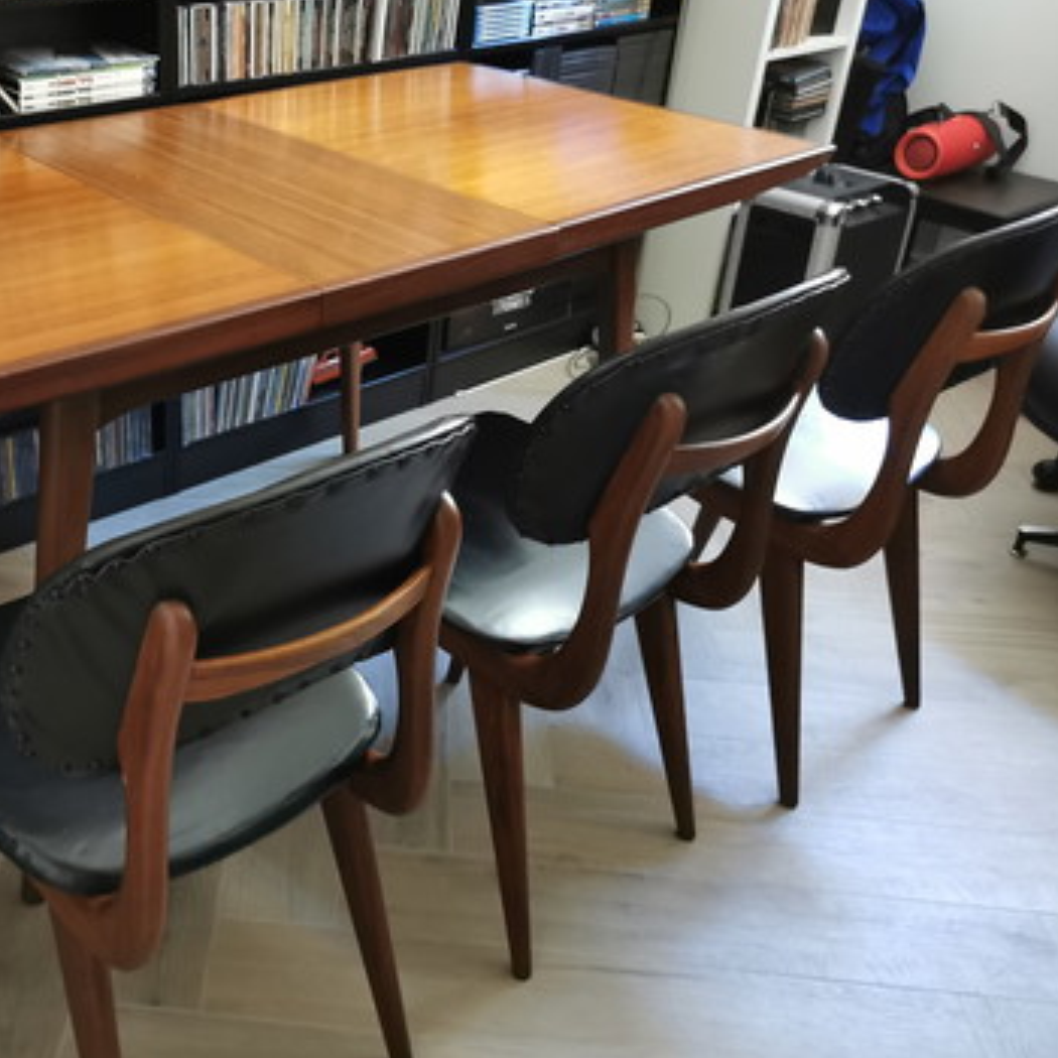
Need the teak chair frame seen at 600,624's length.
[1] 0.7m
[2] 0.5m
[3] 0.3m
[1] 0.7m
Is the black leather chair seat seen at 89,808 farther from the camera than the storage box seen at 820,234, or is it the other way around?
[1] the black leather chair seat
[2] the storage box
[2] the storage box
